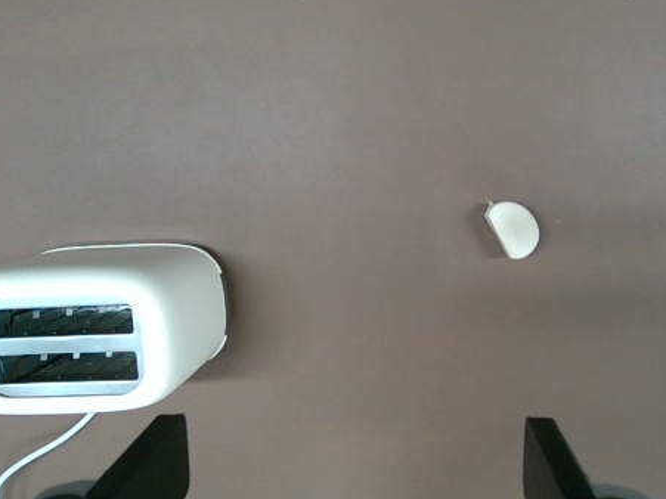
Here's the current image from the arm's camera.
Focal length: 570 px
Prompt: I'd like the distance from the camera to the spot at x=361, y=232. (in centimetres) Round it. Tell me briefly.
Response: In this image, the depth of the spot at x=361, y=232 is roughly 63cm.

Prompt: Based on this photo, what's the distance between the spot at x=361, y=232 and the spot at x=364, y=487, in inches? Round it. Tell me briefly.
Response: The segment joining the spot at x=361, y=232 and the spot at x=364, y=487 has a length of 12in.

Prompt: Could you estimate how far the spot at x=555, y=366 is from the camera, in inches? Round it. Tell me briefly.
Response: The spot at x=555, y=366 has a depth from the camera of 25in.

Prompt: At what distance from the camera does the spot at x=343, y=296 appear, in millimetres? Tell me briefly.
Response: Relative to the camera, the spot at x=343, y=296 sits at a depth of 644mm.

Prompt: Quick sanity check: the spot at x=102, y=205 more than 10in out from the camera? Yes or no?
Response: Yes.

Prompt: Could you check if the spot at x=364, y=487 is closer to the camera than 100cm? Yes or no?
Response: Yes.

